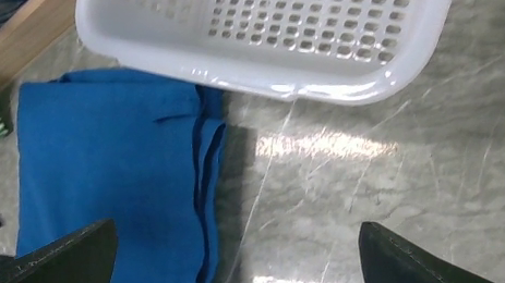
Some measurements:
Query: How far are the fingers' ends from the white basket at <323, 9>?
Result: 9.3 in
